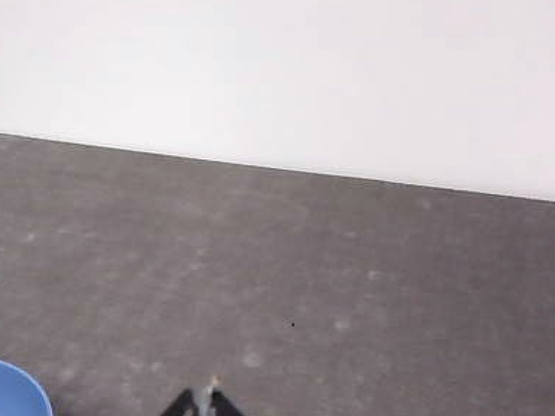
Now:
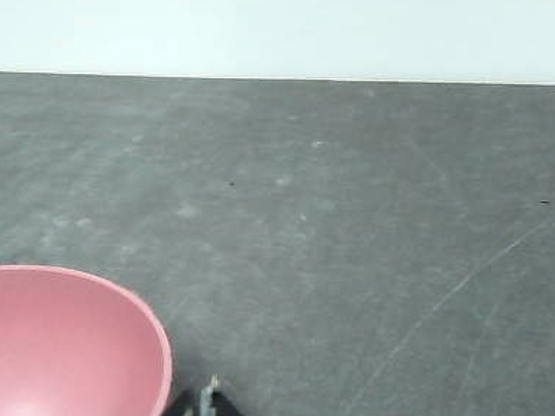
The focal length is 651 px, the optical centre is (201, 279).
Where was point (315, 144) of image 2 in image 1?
[372, 274]
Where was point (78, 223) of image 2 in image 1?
[152, 368]
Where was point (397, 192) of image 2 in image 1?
[450, 351]
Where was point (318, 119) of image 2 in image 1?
[374, 239]
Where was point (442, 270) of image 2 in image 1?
out of view
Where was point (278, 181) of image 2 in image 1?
[337, 326]
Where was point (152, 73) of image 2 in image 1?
[213, 157]
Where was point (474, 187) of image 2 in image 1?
[523, 352]
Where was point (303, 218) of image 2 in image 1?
[361, 379]
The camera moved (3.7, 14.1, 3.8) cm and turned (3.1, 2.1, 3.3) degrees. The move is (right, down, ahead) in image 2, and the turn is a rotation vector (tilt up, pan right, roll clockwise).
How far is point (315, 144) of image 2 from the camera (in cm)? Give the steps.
Match in image 1: (372, 274)
Lens distortion: small
Corrected for the turn = (372, 274) rotated by (-3.1, -2.1, -3.3) degrees = (347, 300)
Disparity in y = 300 - 144 = 156 px
Pixels from centre = 300 - 279 = 21 px
Depth = (focal length × move down - pixels from centre × move ahead) / disparity = (651 × 14.1 - 21 × 3.8) / 156 = (9179.1 - 79.8) / 156 = 9099.3 / 156 = 58.3 cm
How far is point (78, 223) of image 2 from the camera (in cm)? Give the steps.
Match in image 1: (152, 368)
Lens distortion: small
Corrected for the turn = (152, 368) rotated by (-3.1, -2.1, -3.3) degrees = (134, 408)
Disparity in y = 408 - 223 = 185 px
Pixels from centre = 408 - 279 = 129 px
Depth = (focal length × move down - pixels from centre × move ahead) / disparity = (651 × 14.1 - 129 × 3.8) / 185 = (9179.1 - 490.2) / 185 = 8688.9 / 185 = 47.0 cm
